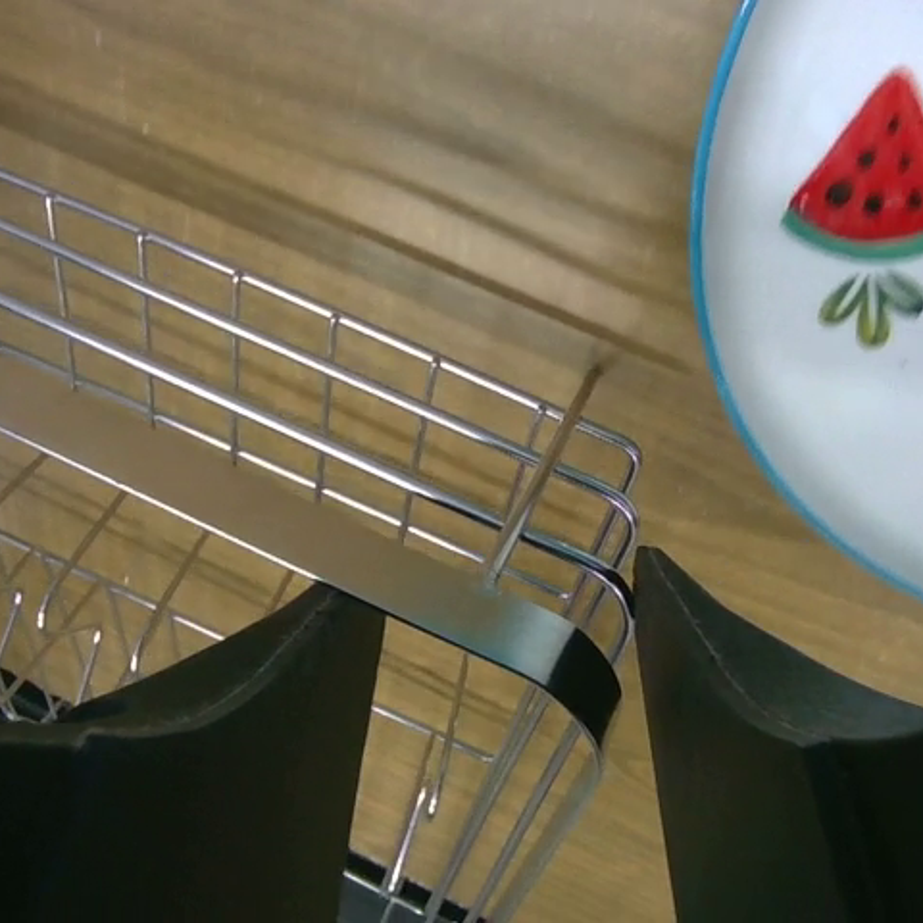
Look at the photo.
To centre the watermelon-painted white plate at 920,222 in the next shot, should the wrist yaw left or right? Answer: right
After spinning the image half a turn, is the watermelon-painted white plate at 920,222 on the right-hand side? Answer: no
